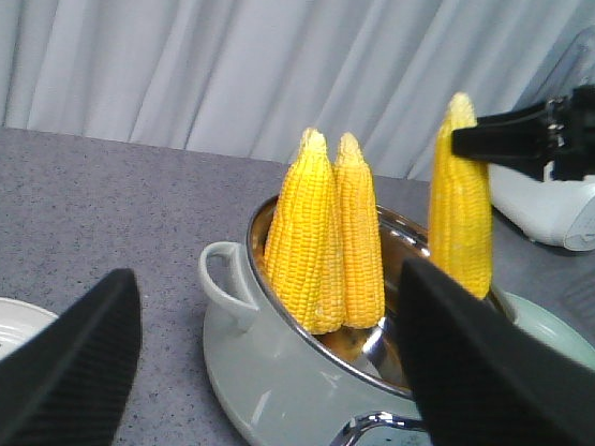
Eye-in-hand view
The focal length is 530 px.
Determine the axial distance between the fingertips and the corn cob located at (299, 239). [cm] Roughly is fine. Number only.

27

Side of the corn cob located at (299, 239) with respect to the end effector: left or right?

right

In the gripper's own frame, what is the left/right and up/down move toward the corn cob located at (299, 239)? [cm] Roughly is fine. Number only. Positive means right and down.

3, 14

